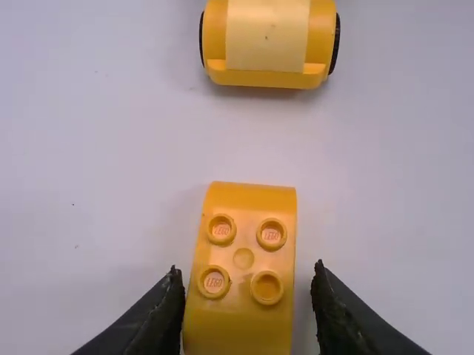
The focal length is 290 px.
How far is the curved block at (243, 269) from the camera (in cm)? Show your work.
Real span: about 3.0 cm
Edge pixels: (191, 268), (293, 271)
Span in the image = sqrt((293 - 191)^2 + (271 - 268)^2) = 102 px
Depth = focal length * real span / span in the image = 290 * 3.0 / 102 = 8.5 cm
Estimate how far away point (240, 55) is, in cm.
11.8
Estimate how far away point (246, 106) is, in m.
0.139
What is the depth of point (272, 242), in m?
0.089
